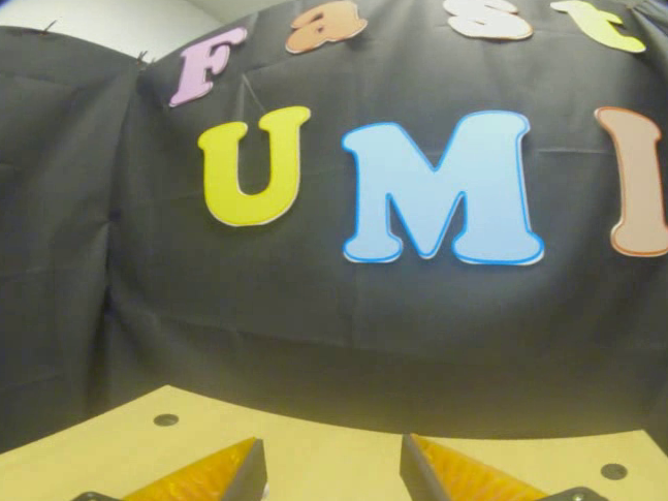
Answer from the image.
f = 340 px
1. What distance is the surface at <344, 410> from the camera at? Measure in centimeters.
62.6 centimeters.
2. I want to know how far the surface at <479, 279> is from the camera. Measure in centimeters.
53.5 centimeters.
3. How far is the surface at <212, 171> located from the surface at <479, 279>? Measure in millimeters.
704 millimeters.
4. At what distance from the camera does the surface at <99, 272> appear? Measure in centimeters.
89.5 centimeters.
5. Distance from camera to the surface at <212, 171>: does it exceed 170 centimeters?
No.
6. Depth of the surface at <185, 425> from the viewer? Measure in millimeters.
545 millimeters.
